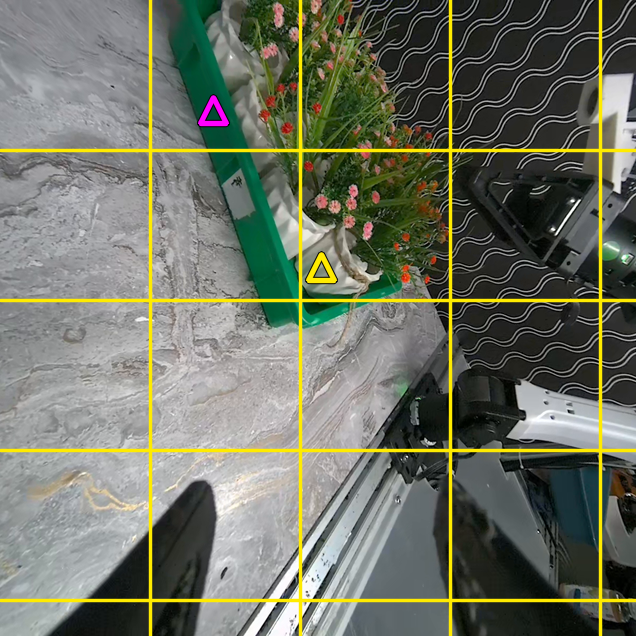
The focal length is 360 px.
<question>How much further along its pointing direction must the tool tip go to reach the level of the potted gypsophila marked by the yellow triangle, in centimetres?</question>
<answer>30.6</answer>
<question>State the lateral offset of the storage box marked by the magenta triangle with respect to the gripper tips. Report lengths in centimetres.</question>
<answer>left 12.5</answer>
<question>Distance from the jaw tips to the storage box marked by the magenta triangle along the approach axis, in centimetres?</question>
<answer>37.1</answer>
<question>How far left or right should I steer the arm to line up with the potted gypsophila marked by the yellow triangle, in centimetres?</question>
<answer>left 0.6</answer>
